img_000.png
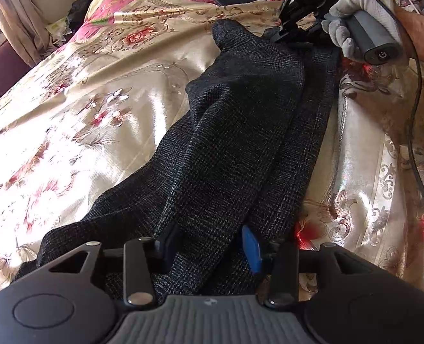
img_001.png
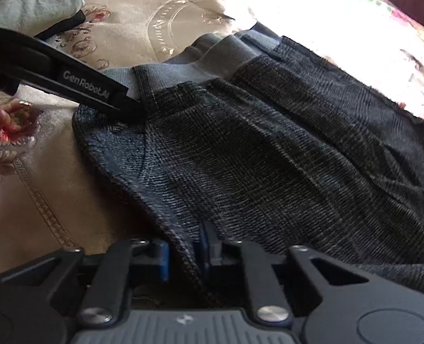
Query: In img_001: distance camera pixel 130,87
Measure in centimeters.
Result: 23.2 cm or so.
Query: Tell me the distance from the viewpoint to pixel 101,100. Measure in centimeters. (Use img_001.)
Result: About 14.6 cm.
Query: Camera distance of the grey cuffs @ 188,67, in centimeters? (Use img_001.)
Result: About 26.6 cm.
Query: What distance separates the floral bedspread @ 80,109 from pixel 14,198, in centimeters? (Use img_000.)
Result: roughly 19.5 cm
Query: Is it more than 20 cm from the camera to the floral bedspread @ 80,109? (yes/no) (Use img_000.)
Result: yes
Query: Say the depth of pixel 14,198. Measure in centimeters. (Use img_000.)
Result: 26.8 cm, roughly.
